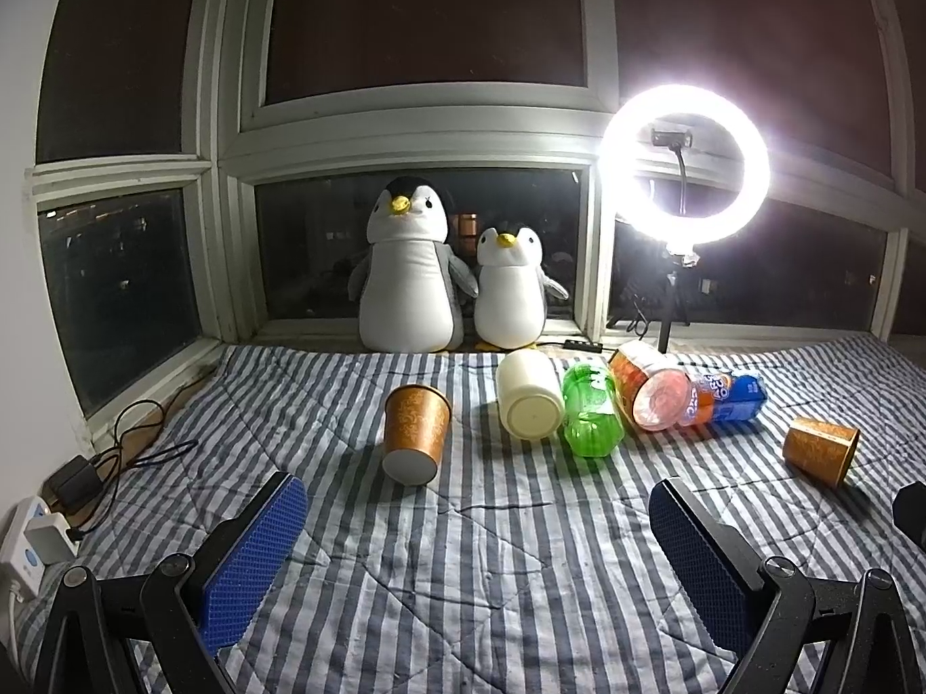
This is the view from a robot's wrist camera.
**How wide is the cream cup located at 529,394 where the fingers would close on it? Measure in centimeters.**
7.2 centimeters

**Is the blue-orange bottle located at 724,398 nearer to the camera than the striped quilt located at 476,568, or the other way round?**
the striped quilt

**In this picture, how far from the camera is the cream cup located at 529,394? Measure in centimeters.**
44.6 centimeters

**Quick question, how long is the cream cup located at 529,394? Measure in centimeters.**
11.4 centimeters

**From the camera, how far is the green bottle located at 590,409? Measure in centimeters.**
42.3 centimeters

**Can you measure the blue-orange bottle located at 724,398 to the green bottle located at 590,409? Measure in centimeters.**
19.2 centimeters

